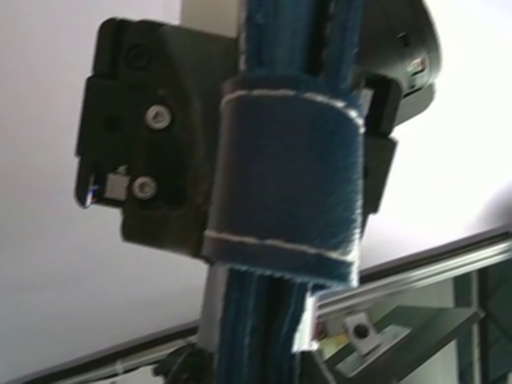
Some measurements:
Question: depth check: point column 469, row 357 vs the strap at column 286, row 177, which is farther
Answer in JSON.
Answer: {"estimate": "point column 469, row 357"}

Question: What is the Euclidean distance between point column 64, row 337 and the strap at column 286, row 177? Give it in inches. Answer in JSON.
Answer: {"estimate_in": 31.5}

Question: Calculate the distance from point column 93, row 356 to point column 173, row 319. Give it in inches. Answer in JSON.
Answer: {"estimate_in": 5.1}

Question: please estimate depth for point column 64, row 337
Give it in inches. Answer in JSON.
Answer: {"estimate_in": 31.3}

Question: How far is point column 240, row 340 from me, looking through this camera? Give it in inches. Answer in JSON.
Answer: {"estimate_in": 3.1}

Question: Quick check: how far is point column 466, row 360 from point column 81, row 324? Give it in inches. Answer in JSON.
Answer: {"estimate_in": 176.2}

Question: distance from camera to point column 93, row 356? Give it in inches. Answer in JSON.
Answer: {"estimate_in": 32.4}

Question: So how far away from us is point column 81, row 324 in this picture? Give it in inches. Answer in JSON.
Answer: {"estimate_in": 31.2}

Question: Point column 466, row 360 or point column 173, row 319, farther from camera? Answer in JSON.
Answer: {"estimate": "point column 466, row 360"}

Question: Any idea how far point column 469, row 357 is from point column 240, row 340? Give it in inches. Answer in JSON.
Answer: {"estimate_in": 197.3}

